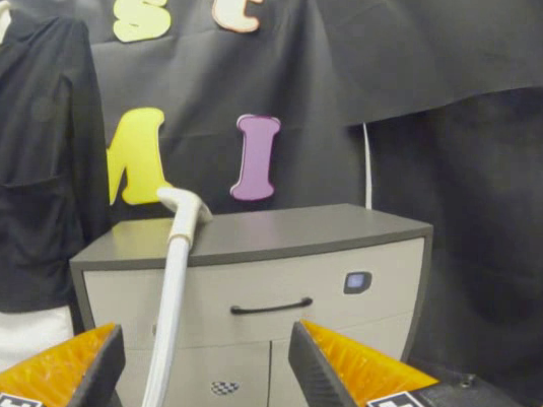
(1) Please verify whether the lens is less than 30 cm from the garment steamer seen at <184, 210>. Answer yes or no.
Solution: no
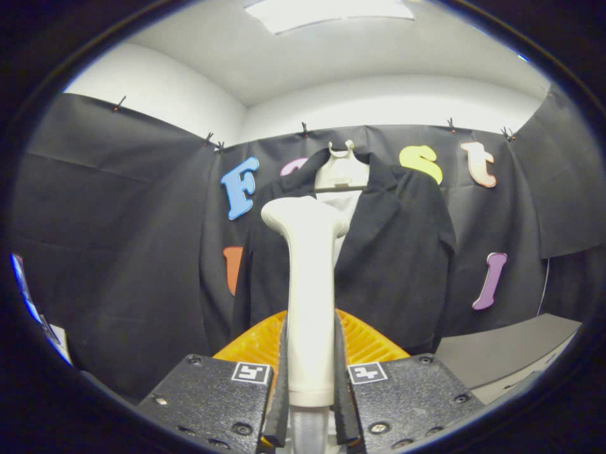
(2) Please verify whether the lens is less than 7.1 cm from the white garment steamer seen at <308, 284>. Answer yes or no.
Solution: no
